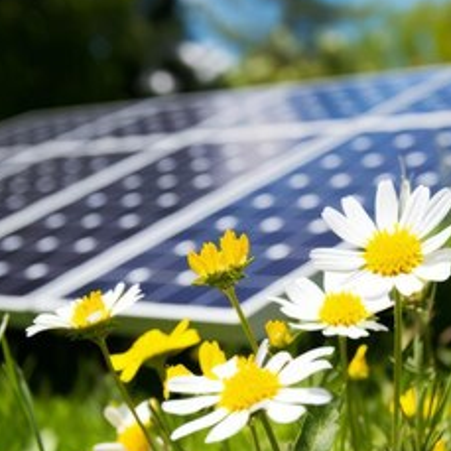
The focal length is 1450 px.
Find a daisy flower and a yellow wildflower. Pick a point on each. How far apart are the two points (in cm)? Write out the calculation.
Daisy flower: at (247, 392), depth ~ 38.4 cm
Yellow wildflower: at (152, 349), depth ~ 41.1 cm
Difference across the image ~ 3.1 cm
Depth difference = 41.1 - 38.4 = 2.7 cm
Total distance = sqrt(difference across the image**2 + depth difference**2) = sqrt(3.1**2 + 2.7**2) = 4.1 cm
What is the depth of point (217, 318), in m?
0.626
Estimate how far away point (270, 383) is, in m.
0.386
